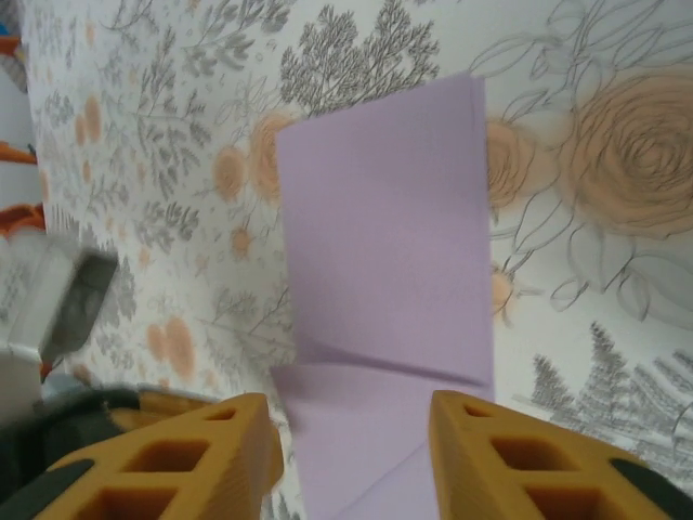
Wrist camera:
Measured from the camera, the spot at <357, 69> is 6.3 inches away.
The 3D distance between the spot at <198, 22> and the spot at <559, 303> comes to 9.0 inches.
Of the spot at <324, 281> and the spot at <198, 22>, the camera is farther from the spot at <198, 22>.
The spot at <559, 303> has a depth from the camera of 4.7 inches.
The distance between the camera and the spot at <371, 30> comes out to 6.0 inches.
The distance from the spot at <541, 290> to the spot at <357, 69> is 4.0 inches.
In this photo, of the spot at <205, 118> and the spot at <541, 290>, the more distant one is the spot at <205, 118>.
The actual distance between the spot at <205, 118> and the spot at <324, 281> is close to 4.9 inches.
